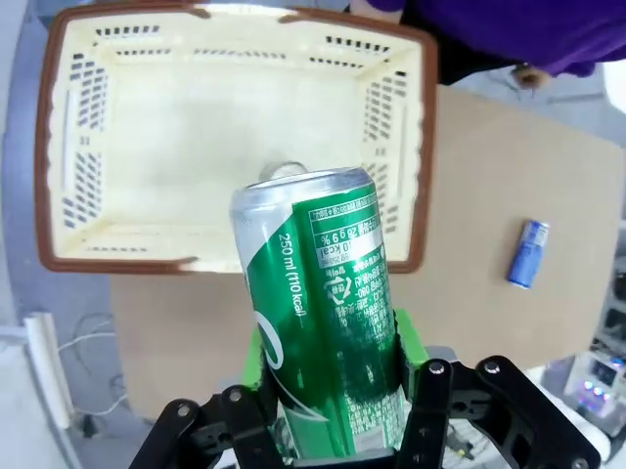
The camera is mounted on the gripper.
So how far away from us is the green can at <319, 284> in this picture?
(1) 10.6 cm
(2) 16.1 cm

(1) 10.6 cm

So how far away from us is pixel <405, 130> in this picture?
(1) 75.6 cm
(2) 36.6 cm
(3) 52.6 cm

(2) 36.6 cm

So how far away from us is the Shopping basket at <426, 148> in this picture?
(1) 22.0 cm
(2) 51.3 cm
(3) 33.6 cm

(3) 33.6 cm

